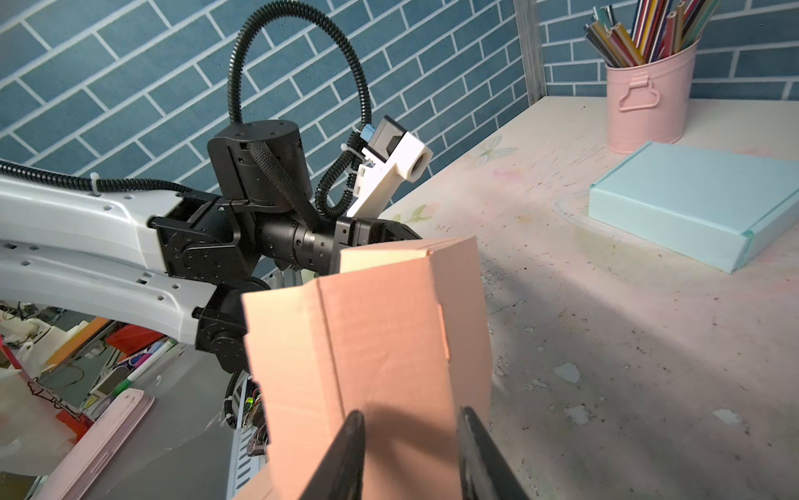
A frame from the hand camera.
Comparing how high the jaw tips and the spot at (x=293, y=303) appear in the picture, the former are lower.
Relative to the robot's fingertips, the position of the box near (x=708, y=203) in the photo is higher.
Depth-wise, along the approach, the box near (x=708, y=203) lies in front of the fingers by 0.204 metres.
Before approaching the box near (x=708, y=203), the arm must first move 0.298 metres right and 0.012 metres up.
